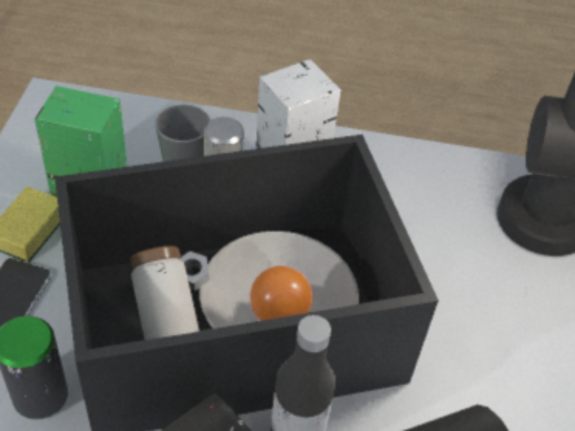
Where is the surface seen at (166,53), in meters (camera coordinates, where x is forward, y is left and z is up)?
(2.638, 0.378, 0.505)

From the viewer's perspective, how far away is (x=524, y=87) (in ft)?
8.631

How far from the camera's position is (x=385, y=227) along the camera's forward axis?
998 mm

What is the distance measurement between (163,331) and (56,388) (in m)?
0.135

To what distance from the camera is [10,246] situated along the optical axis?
109.6 cm

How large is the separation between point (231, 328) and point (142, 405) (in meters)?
0.146

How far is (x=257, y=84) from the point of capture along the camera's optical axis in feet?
8.418

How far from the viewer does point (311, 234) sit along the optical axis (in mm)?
1173

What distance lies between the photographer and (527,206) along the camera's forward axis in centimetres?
118.0

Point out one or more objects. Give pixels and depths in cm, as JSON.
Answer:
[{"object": "phone", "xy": [2, 305], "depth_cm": 105.3}, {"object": "box", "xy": [79, 133], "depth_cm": 106.2}, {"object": "bottle", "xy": [303, 396], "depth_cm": 83.9}]

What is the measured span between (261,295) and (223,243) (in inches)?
8.04

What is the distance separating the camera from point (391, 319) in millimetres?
909

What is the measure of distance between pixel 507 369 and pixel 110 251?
0.519 m

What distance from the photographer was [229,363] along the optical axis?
2.937 feet

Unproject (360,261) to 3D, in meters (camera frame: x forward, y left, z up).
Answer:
(1.112, -0.095, -0.060)
